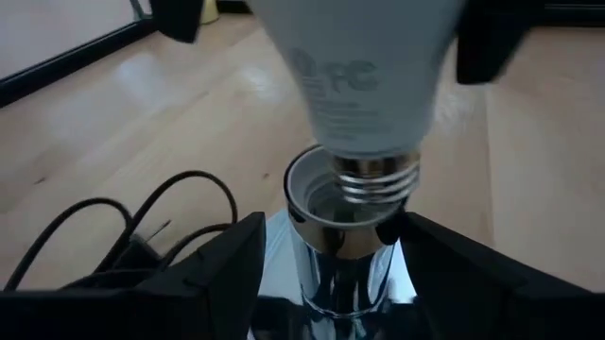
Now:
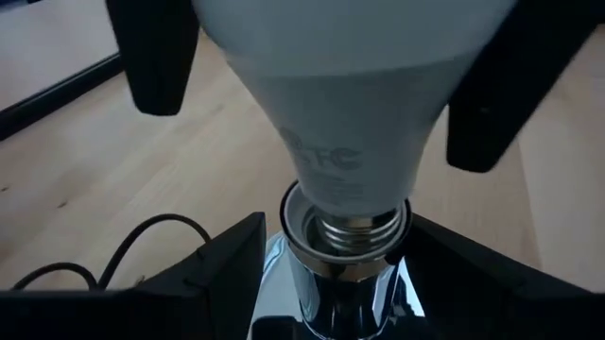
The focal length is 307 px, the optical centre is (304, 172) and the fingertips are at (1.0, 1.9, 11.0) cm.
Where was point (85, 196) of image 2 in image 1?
[66, 172]
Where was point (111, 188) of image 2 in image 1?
[93, 165]
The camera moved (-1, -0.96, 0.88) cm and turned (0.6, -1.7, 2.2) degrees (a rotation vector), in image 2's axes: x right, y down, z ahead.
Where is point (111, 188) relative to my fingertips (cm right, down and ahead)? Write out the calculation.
In image 1: (93, 165)
Lens distortion: small
Without the rotation = (93, 165) rotated by (-0.6, 1.7, -2.2) degrees = (106, 176)
Shift in y = 176 - 188 = -12 px
Pixels from centre = 176 - 172 = 4 px
Depth = (focal length · move down - pixels from centre · move ahead) / shift = (307 · (-0.96) - 4 · 0.88) / (-12) = (-294.72 - 3.52) / (-12) = -298.24 / (-12) = 24.9 cm
Right of the camera ≈ -15.9 cm
Down from the camera ≈ 1.3 cm
Offset = (right, down, depth) - fingertips = (-15.9, 1.3, 24.9) - (1.0, 1.9, 11.0) = (-16.9, -0.6, 13.9) cm
Between the fingers? no
